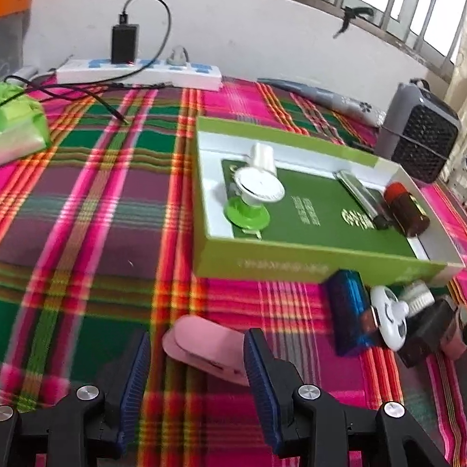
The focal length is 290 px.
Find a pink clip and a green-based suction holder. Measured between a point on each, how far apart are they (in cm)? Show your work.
Pink clip: pixel (196, 342), depth ≈ 12.3 cm
Green-based suction holder: pixel (257, 184), depth ≈ 18.3 cm
Gap across the image ≈ 9.4 cm
Depth gap = 18.3 - 12.3 = 6.0 cm
Distance = √(gap across the image² + depth gap²) = √(9.4² + 6.0²) = 11.2 cm
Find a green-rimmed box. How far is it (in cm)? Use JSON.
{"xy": [315, 235], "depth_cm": 20.9}
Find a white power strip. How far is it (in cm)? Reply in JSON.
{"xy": [204, 77], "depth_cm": 36.8}
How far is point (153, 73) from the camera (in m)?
0.359
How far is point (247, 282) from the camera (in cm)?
17.5
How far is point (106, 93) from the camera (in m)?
0.339
